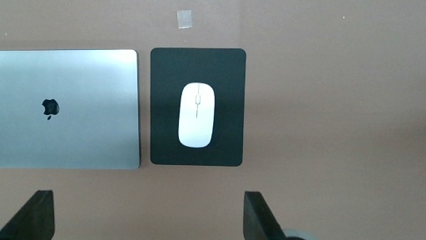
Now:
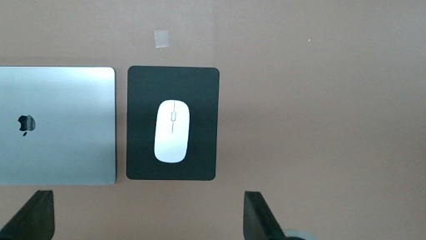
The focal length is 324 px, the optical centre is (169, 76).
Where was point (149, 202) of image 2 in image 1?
[173, 187]
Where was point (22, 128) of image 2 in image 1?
[46, 112]
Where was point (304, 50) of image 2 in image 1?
[339, 28]
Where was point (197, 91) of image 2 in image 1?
[222, 73]
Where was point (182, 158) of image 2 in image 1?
[207, 143]
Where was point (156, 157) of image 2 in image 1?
[181, 141]
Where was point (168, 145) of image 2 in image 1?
[193, 129]
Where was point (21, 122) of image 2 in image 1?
[45, 106]
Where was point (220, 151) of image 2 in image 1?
[246, 136]
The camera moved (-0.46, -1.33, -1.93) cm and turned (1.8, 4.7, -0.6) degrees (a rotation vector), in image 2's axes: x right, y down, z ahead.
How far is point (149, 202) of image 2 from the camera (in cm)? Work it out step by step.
Match in image 1: (173, 187)
Lens distortion: small
Corrected for the turn = (173, 187) rotated by (-1.8, -4.7, 0.6) degrees = (145, 199)
Disparity in x = 145 - 149 = -4 px, too small to triangulate
Estimated depth: about 59.3 cm
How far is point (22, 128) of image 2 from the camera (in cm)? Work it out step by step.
Match in image 1: (46, 112)
Lens distortion: small
Corrected for the turn = (46, 112) rotated by (-1.8, -4.7, 0.6) degrees = (14, 122)
Disparity in x = 14 - 22 = -8 px, too small to triangulate
Estimated depth: about 56.6 cm
